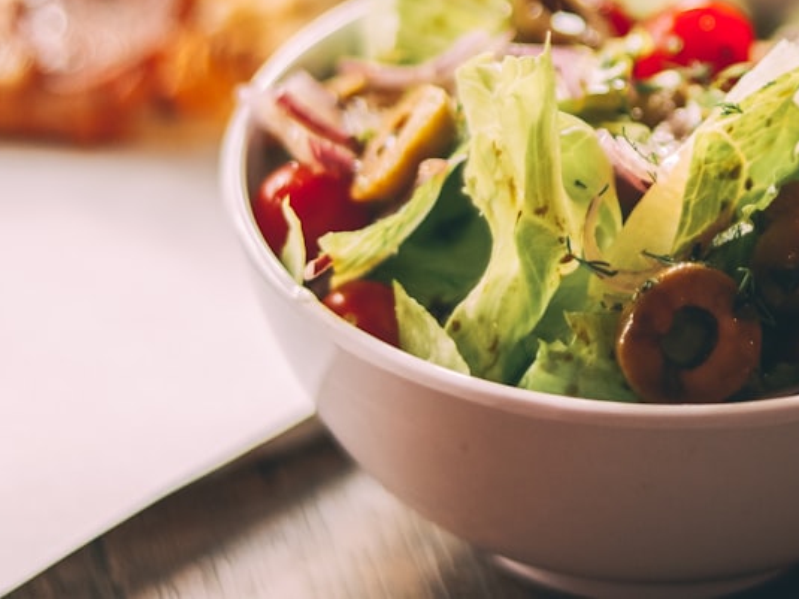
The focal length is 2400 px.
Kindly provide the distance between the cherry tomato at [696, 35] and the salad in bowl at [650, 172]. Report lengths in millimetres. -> Estimated: 50 millimetres.
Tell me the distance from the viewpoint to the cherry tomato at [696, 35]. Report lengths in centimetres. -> Looks like 41 centimetres.
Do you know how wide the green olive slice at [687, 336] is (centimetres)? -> About 2 centimetres across.
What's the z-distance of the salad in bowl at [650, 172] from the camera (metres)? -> 0.37 metres or so.
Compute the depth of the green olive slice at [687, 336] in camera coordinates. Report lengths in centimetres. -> About 35 centimetres.
